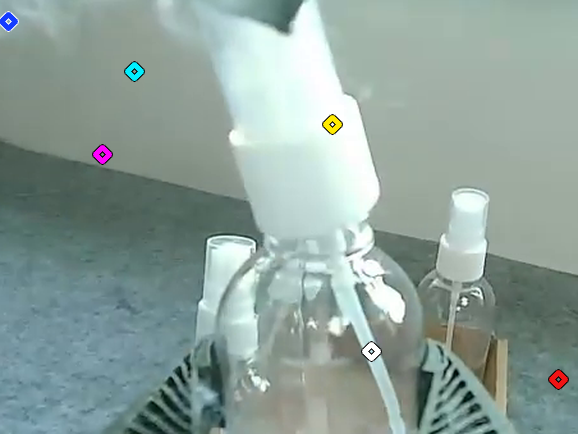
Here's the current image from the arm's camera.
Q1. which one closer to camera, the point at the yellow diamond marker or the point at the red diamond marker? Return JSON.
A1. {"estimate": "point at the yellow diamond marker"}

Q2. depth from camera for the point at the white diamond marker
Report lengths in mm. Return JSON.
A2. {"estimate_mm": 103}

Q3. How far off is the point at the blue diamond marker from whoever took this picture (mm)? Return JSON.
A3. {"estimate_mm": 631}

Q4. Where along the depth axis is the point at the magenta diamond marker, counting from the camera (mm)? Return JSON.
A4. {"estimate_mm": 646}

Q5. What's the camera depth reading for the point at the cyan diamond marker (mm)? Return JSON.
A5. {"estimate_mm": 583}

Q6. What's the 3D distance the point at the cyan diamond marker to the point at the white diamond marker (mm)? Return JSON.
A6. {"estimate_mm": 534}

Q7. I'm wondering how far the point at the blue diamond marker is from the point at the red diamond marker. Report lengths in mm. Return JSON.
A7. {"estimate_mm": 616}

